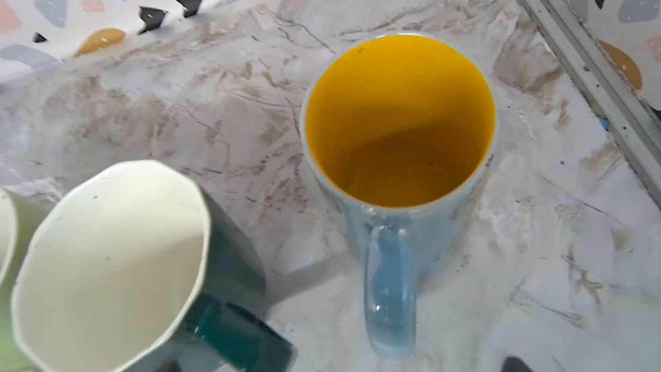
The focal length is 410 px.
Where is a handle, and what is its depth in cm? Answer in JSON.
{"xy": [251, 346], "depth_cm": 15.3}
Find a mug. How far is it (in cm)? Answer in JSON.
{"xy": [372, 93], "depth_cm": 21.9}
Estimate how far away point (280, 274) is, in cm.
26.5
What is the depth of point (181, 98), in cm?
34.6
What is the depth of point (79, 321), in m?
0.18
